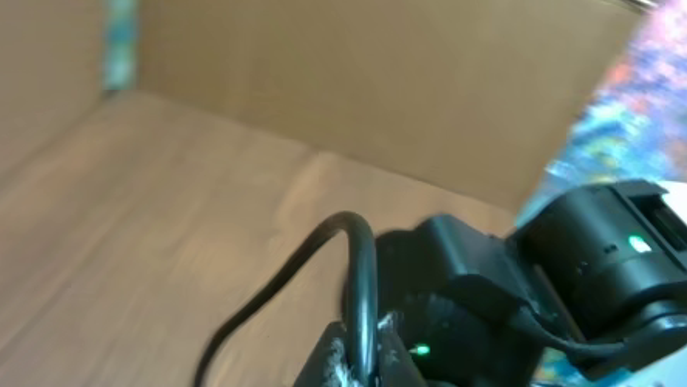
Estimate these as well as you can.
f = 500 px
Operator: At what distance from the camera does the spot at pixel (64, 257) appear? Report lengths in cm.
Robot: 65.8
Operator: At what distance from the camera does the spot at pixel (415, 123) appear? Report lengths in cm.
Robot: 94.3
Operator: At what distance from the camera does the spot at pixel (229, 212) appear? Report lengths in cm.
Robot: 79.8
